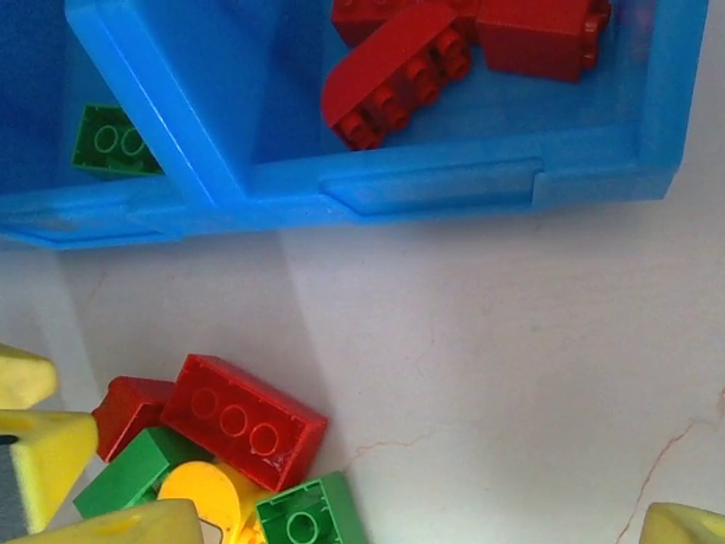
Rotate this picture by 180°. Which side is the rounded yellow lego at (224, 496) on relative to the long green lego at (109, 149), right or left?
Left.
Suppose the picture is rotated 360 degrees. Which side of the gripper would the red lego at (229, 412) then be on, right or left?
Left.
Taking error as where the robot ended minus where it should be, in image x increasing rightward: if it should be at the red lego at (229, 412) but ended at the long green lego at (109, 149), is the error positive or negative?
Negative.
